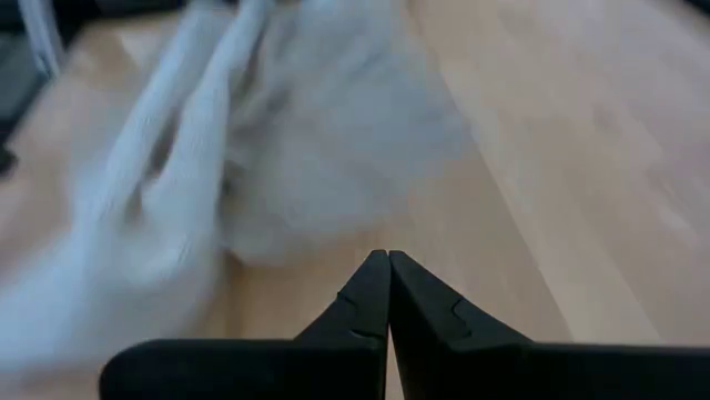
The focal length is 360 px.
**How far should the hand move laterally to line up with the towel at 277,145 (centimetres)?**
7.9 cm left.

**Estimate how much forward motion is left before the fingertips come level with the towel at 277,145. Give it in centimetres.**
21.0 cm.

